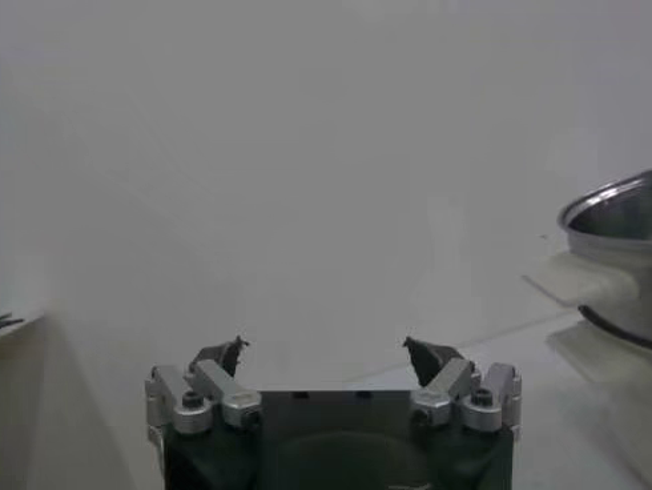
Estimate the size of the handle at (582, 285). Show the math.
True span ≈ 6.9 cm
Endpoints: (536, 270), (628, 300)
Apparent span = sqrt((628 - 536)^2 + (300 - 270)^2) = 97 px
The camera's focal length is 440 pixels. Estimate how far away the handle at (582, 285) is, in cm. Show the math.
Depth = focal length * true span / apparent span = 440 * 6.9 / 97 = 31.3 cm
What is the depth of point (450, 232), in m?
0.660
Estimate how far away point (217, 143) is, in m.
0.637
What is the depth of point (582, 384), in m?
0.512
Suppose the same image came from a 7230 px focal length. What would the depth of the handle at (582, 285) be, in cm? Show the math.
Depth = focal length * true span / apparent span = 7230 * 6.9 / 97 = 514.3 cm
